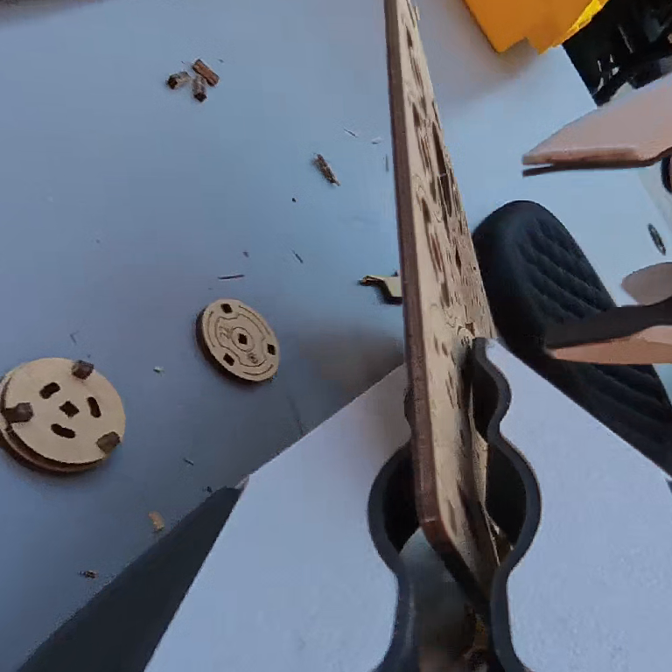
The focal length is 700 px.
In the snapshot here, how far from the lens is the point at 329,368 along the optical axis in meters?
0.235

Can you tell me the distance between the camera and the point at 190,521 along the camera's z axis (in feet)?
0.305

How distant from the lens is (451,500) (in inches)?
3.70

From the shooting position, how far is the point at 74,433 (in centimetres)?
16.1

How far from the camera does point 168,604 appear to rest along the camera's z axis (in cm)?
8.1

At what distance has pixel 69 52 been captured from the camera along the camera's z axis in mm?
224

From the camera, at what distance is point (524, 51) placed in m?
0.591
